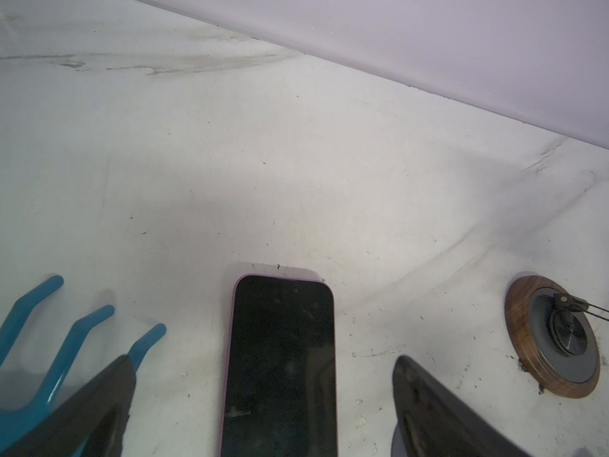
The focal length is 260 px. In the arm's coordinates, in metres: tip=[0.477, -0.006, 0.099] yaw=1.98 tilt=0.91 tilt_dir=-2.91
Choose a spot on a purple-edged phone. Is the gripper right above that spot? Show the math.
Purple-edged phone: at (282, 379)
Where the gripper would land: (241, 361)
Error right in the image ≈ 0.026 m
Error up in the image ≈ -0.010 m
Image right, in the arm's axes = (cos(yaw), sin(yaw)) = (cos(1.98), sin(1.98)) = (-0.398, 0.917)
Image up, in the arm's axes = (-sin(yaw), cos(yaw)) = (-0.917, -0.398)
Move = error right · image right + error up · image up = 0.026 · (-0.398, 0.917) + (-0.010) · (-0.917, -0.398) = (-0.001, 0.028) m
New position = tip + move = (0.477, -0.006) + (-0.001, 0.028) = (0.476, 0.022) m
Distance to move = √((-0.001)² + 0.028²) = 0.028 m
Lined up (within 0.02 m)? 0.028 ≥ 0.02, so no
